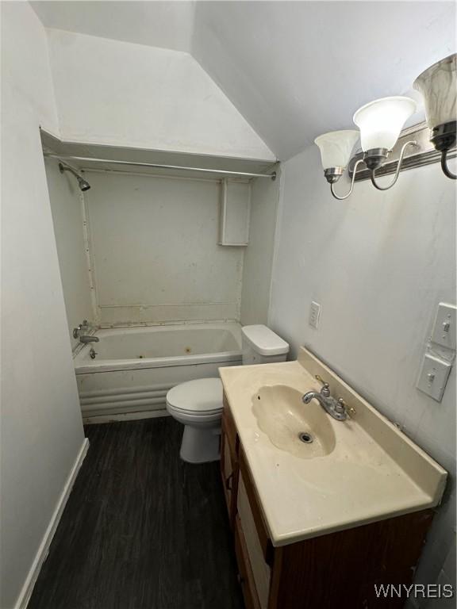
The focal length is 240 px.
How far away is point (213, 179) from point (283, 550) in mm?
2601

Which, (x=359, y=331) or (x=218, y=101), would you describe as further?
(x=218, y=101)

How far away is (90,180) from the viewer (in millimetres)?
2217

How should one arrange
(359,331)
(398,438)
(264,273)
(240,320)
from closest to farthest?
1. (398,438)
2. (359,331)
3. (264,273)
4. (240,320)

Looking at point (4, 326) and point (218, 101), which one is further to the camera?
point (218, 101)

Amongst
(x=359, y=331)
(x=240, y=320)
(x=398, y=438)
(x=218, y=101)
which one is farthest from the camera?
(x=240, y=320)

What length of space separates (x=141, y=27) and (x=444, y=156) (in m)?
1.57

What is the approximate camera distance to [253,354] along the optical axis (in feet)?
5.39

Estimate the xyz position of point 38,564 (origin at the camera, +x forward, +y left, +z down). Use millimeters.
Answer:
(1065, 832, 1138)

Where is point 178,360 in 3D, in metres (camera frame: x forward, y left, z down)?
(1.96, 0.41, 0.45)

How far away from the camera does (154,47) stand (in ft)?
4.43

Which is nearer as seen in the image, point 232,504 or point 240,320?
point 232,504

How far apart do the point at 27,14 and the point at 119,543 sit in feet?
8.20

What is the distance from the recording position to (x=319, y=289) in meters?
1.25

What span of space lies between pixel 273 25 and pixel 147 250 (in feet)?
6.39

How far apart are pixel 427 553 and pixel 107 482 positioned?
5.12 feet

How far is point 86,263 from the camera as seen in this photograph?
7.72 ft

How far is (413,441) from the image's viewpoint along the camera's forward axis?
76cm

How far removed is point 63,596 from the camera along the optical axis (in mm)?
1003

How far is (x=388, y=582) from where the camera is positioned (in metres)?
0.74

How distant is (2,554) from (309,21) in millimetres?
2094

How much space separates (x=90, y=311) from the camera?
2447 millimetres

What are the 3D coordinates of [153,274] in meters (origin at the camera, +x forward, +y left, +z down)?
(2.57, 0.79, -0.31)
